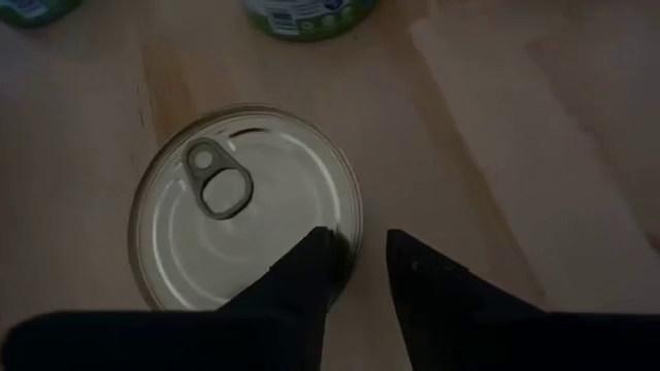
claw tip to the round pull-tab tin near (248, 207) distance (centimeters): 4.5
